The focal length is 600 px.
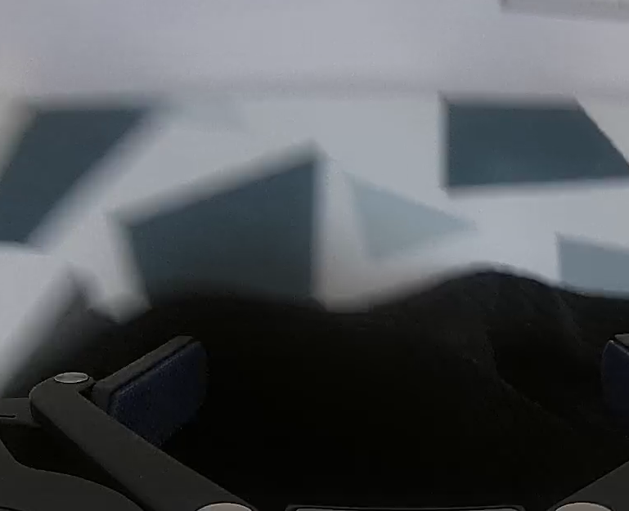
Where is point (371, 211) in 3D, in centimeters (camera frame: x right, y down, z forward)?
(2.7, -2.1, 28.8)

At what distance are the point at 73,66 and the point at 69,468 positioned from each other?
33.5 centimetres

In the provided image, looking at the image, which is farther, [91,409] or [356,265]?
[356,265]

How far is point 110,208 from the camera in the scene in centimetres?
30.5

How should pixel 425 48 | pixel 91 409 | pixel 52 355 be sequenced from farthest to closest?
1. pixel 425 48
2. pixel 52 355
3. pixel 91 409

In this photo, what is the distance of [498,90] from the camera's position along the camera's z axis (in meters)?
0.326

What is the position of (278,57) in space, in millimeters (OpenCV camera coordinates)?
(-22, -112, 334)

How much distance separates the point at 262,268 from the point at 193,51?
0.147 meters

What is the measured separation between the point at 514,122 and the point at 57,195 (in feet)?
0.847

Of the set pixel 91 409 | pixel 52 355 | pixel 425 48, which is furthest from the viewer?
pixel 425 48

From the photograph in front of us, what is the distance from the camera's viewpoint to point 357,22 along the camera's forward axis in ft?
1.011

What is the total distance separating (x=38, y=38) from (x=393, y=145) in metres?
0.234

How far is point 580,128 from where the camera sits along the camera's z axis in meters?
0.311

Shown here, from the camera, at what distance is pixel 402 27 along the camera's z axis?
1.004 feet

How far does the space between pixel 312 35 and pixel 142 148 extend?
115 millimetres

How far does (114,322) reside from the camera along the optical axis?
10.32 inches

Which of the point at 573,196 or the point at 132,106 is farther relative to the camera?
the point at 132,106

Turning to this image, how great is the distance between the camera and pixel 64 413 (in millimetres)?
82

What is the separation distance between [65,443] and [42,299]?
217 mm

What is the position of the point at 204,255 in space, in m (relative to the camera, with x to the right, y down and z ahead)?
(-0.051, 0.001, 0.281)

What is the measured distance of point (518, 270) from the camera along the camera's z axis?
0.257 m

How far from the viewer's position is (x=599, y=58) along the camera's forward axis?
29.7 cm

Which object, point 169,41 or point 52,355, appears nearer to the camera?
point 52,355
